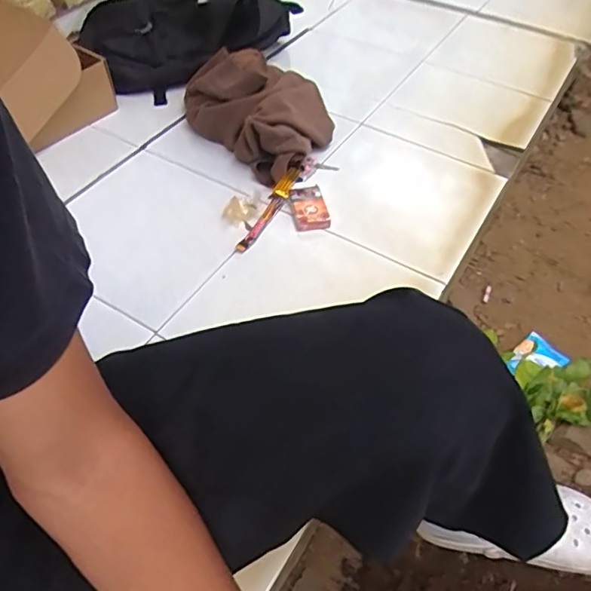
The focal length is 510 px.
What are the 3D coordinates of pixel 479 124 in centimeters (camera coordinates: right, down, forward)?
(41.3, -38.4, 114.3)

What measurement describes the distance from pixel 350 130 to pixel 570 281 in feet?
1.761

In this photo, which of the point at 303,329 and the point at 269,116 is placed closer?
the point at 303,329

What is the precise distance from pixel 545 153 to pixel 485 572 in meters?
1.008

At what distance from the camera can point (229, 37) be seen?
1063mm

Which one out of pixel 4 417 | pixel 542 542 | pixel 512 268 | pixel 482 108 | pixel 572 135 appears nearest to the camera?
pixel 4 417

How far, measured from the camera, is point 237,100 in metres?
0.849

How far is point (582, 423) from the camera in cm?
80.0

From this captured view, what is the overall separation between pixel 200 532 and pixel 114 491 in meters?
0.071

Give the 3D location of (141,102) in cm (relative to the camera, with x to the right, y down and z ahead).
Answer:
(-32.0, -40.1, 105.9)

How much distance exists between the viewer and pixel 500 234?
1.116 m

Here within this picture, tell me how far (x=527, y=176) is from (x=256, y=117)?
2.358 feet

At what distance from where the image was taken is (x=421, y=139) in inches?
39.72

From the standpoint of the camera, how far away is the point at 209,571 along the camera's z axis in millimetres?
329

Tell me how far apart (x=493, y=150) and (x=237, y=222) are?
55.2 centimetres

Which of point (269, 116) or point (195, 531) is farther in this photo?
point (269, 116)

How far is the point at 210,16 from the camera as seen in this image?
109.6 centimetres

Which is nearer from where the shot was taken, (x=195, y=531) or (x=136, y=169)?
(x=195, y=531)

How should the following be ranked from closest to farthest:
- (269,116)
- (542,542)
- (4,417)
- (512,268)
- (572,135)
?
(4,417) → (542,542) → (269,116) → (512,268) → (572,135)

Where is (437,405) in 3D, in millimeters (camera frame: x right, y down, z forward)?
(83, 65, 298)

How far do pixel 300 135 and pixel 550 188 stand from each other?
688mm

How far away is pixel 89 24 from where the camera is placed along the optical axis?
1111mm

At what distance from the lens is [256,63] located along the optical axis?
0.899m
